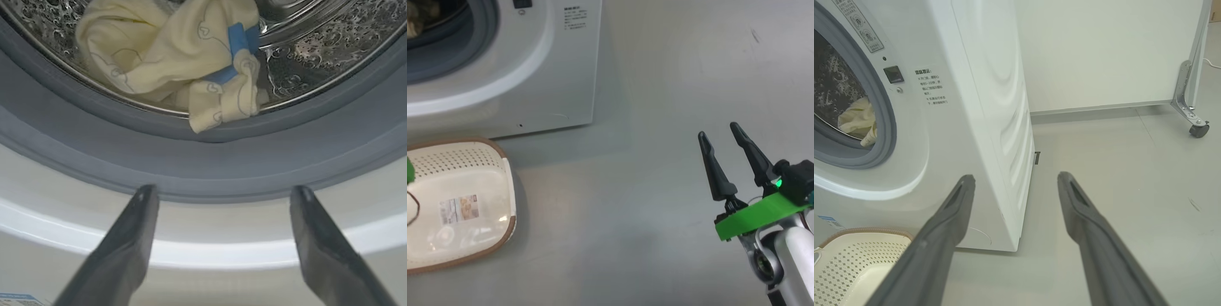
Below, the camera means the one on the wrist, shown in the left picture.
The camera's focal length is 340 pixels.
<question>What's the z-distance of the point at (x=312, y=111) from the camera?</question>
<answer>~0.230 m.</answer>
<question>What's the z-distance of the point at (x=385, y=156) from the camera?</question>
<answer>~0.184 m.</answer>
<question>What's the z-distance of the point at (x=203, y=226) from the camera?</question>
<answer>~0.257 m.</answer>
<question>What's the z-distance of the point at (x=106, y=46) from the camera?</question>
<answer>~0.255 m.</answer>
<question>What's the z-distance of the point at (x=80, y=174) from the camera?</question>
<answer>~0.227 m.</answer>
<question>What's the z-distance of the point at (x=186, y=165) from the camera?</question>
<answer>~0.249 m.</answer>
